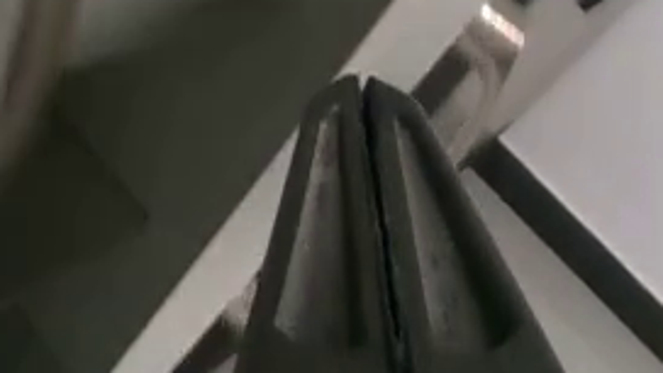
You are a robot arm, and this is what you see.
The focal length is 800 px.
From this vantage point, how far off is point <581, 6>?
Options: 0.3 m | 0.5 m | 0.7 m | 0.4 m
0.7 m
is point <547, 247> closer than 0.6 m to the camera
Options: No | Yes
No
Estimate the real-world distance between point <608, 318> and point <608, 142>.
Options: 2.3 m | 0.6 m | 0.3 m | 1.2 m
0.3 m
